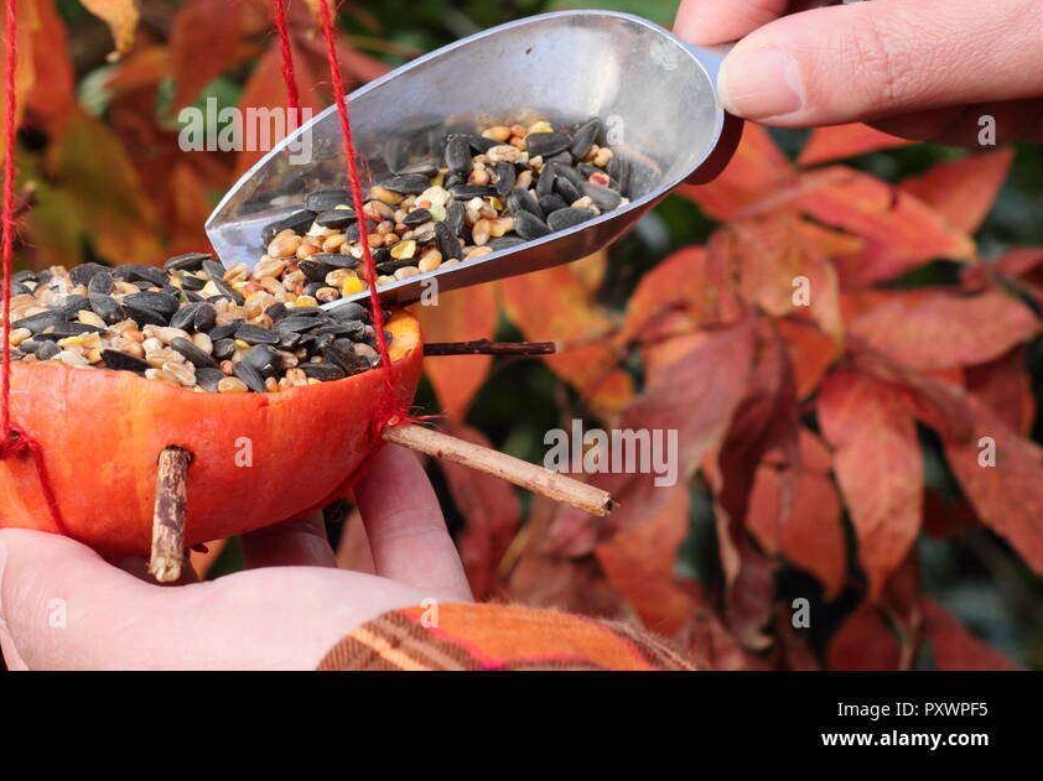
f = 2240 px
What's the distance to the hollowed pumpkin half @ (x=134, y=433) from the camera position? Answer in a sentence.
It's about 486 millimetres away.
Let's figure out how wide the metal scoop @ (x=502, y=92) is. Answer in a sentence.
I'd estimate 65 millimetres.
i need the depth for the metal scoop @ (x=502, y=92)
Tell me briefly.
Somewhere near 614 millimetres.
